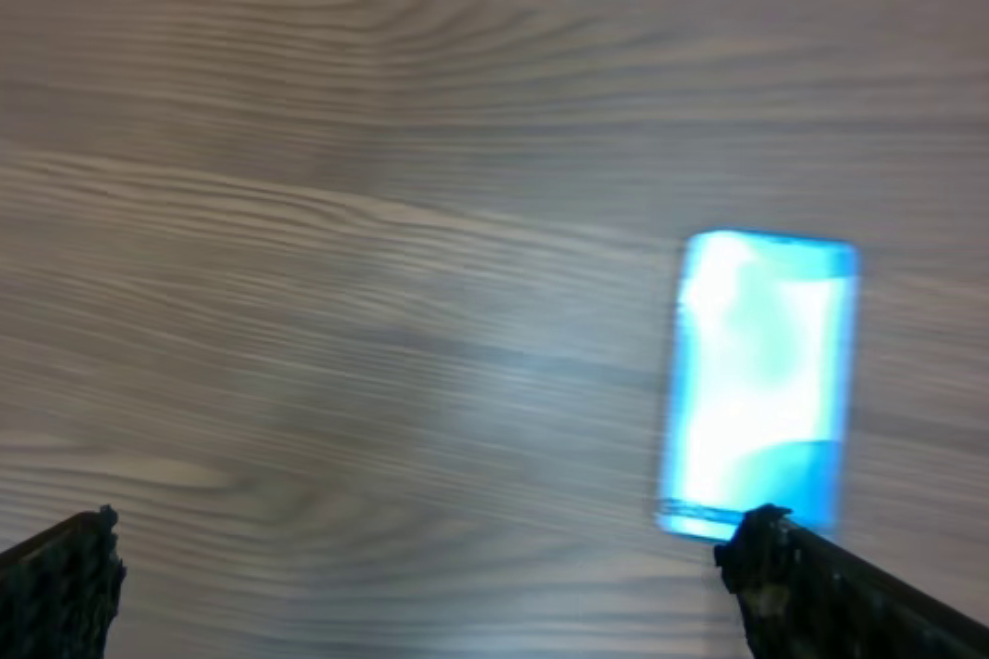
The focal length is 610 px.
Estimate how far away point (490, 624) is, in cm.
30.8
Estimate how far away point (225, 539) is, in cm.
32.4
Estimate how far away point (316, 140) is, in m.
0.34
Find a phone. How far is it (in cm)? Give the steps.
Location: (769, 284)
Opposite edges: (671, 379), (846, 396)
Span in pixels = sqrt((846 - 671)^2 + (396 - 379)^2) = 176 px
True span ≈ 8.8 cm
Distance = focal length * true span / span in pixels = 610 * 8.8 / 176 = 30.5 cm
